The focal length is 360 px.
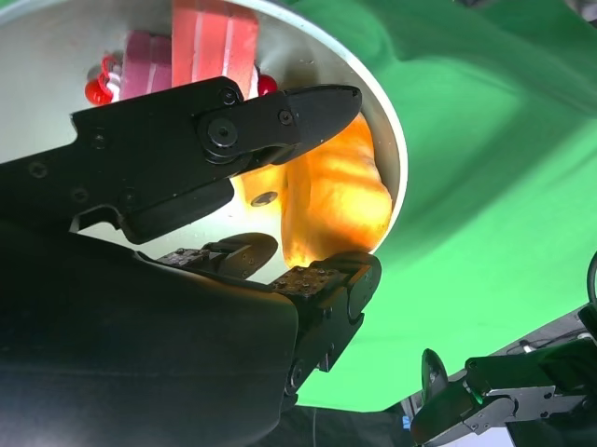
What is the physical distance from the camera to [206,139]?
0.08 m

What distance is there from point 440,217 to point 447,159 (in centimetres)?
6.5

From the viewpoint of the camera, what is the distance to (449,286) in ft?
1.34

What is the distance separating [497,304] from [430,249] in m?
0.17

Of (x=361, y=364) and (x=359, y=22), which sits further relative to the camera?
(x=361, y=364)

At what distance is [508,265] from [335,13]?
0.33 metres

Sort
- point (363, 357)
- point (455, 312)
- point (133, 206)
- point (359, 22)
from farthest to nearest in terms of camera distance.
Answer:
point (363, 357)
point (455, 312)
point (359, 22)
point (133, 206)

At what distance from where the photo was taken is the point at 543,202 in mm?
328

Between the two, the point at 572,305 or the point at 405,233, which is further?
the point at 572,305

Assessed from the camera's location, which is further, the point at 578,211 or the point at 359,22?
the point at 578,211

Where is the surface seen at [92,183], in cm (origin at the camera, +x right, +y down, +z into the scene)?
(-3.9, -0.7, 6.7)

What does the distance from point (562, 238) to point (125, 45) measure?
0.42m

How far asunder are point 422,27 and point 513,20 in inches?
2.16

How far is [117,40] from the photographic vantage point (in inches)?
7.30

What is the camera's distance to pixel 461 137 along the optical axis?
26.8 cm

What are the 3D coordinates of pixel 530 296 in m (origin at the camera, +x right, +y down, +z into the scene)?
(0.281, 0.092, 0.444)

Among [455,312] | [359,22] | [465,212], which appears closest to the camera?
[359,22]

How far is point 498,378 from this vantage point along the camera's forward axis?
0.20m

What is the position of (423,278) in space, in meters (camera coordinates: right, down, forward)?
(0.131, 0.062, 0.394)

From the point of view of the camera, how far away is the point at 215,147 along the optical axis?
7.9 cm

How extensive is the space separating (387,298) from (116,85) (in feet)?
1.11

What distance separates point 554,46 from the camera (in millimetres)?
226

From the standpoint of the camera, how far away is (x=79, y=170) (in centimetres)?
6.5
